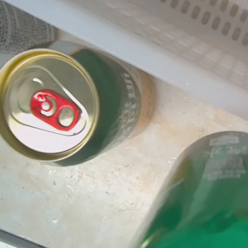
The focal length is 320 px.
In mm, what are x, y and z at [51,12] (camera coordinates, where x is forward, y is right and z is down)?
(187, -35, -55)

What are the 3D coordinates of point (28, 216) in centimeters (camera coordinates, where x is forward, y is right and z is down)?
(33.0, -7.5, 7.4)

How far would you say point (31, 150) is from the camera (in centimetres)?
18.9

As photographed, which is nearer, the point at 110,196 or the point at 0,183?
the point at 110,196

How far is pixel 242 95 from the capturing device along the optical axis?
162mm

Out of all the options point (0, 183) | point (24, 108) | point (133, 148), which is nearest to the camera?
point (24, 108)

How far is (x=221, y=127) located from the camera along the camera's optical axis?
267mm

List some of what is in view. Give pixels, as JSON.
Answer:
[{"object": "green metal can", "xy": [241, 236]}]

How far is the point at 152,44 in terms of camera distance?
17.6cm

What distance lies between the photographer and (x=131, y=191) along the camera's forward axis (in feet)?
0.982

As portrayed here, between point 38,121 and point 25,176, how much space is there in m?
0.151

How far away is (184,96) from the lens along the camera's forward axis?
0.274m

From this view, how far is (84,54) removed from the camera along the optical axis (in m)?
0.183

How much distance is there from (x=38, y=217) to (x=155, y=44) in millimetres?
207

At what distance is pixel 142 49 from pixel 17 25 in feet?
0.363

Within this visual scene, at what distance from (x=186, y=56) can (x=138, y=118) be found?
65 millimetres

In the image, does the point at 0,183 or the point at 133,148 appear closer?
the point at 133,148

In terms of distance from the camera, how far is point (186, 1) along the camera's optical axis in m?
0.259
